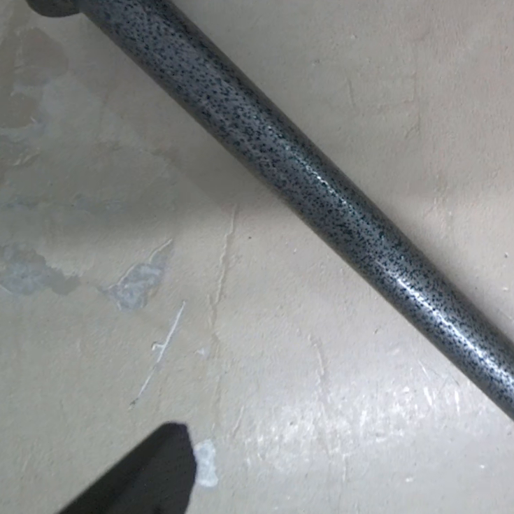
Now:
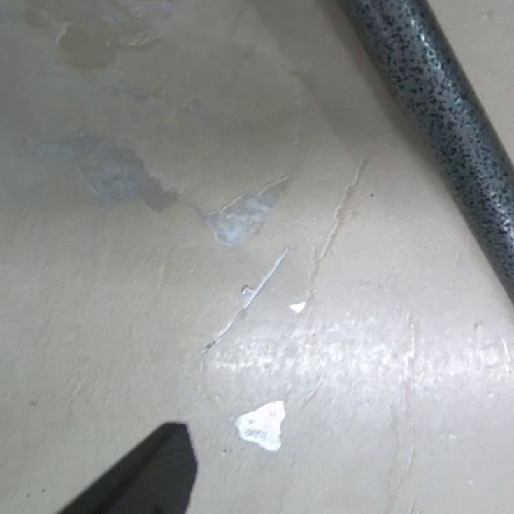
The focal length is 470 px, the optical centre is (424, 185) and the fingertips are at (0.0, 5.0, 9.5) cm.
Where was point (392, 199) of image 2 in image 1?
[269, 237]
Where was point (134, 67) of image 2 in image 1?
[22, 182]
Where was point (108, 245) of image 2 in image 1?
[27, 334]
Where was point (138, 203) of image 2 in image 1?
[46, 293]
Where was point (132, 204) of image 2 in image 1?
[42, 295]
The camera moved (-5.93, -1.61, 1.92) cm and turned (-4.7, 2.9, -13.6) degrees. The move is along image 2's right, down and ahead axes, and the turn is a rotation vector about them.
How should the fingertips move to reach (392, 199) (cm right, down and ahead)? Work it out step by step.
Match in image 1: (269, 237)
Lens distortion: small
With the camera's turn undone = (269, 237) rotated by (4.7, -2.9, 13.6) degrees = (239, 158)
Parallax in x = 239 - 392 = -153 px
Pixels from centre = 239 - 424 = -185 px
Depth = (focal length * move right - pixels from centre * move ahead) / parallax = (470 * (-5.93) - (-185) * 1.92) / (-153) = (-2787.1 - (-355.2)) / (-153) = -2431.9 / (-153) = 15.9 cm
Right of the camera = (x - centre x) * depth / focal length = (392 - 424) * 15.9 / 470 = -1.1 cm
Down from the camera = (y - centre y) * depth / focal length = (199 - 185) * 15.9 / 470 = 0.5 cm
From the fingertips = (right, down, depth) - fingertips = (-1.1, 0.5, 15.9) - (0.0, 5.0, 9.5) = (-1.1, -4.5, 6.4) cm
Between the fingers? no
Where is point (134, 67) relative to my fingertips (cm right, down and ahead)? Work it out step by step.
Match in image 1: (22, 182)
Lens distortion: small
With the camera's turn undone = (22, 182) rotated by (4.7, -2.9, 13.6) degrees = (-9, 39)
Parallax in x = -9 - 134 = -143 px
Pixels from centre = -9 - 424 = -433 px
Depth = (focal length * move right - pixels from centre * move ahead) / parallax = (470 * (-5.93) - (-433) * 1.92) / (-143) = (-2787.1 - (-831.36)) / (-143) = -1955.74 / (-143) = 13.7 cm
Right of the camera ~ -8.4 cm
Down from the camera ~ -3.2 cm
From the fingertips = (right, down, depth) - fingertips = (-8.4, -3.2, 13.7) - (0.0, 5.0, 9.5) = (-8.4, -8.2, 4.2) cm
Between the fingers? no
